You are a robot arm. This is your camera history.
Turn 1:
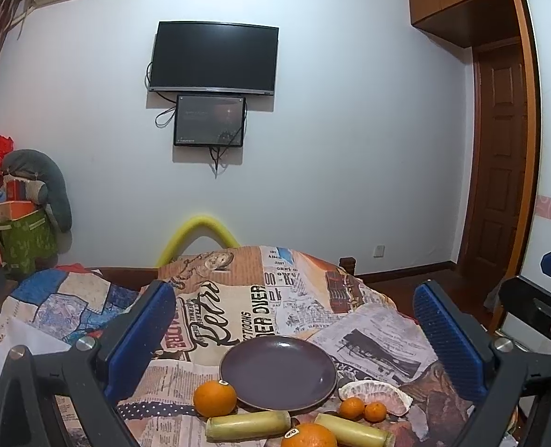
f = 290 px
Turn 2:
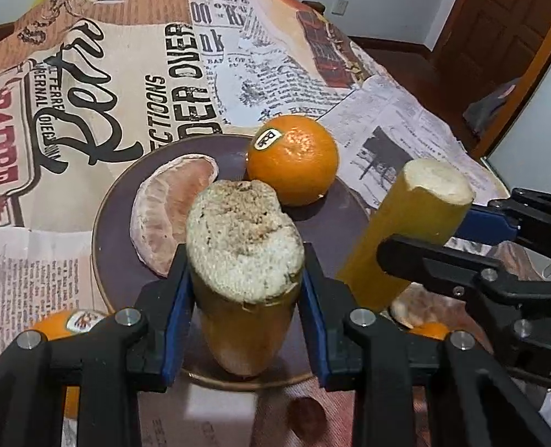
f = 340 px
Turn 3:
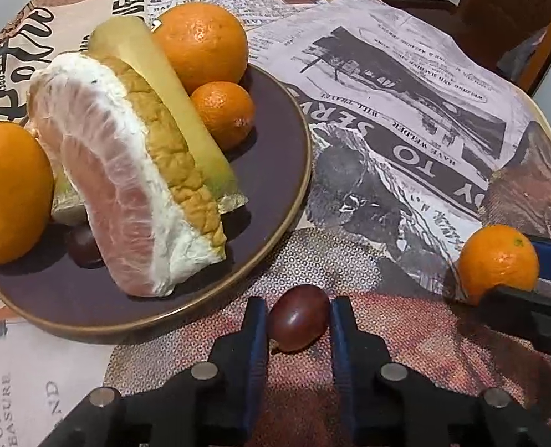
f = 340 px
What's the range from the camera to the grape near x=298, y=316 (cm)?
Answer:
11
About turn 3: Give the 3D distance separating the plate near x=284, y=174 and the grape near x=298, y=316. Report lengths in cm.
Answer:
7
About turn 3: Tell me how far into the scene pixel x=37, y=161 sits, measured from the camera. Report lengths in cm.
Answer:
12
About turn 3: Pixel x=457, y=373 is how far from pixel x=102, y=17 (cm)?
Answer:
46
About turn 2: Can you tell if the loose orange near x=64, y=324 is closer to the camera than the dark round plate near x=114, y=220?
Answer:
Yes.
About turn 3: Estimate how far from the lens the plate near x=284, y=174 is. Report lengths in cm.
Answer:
16
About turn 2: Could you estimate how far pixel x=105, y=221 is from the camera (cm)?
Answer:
20
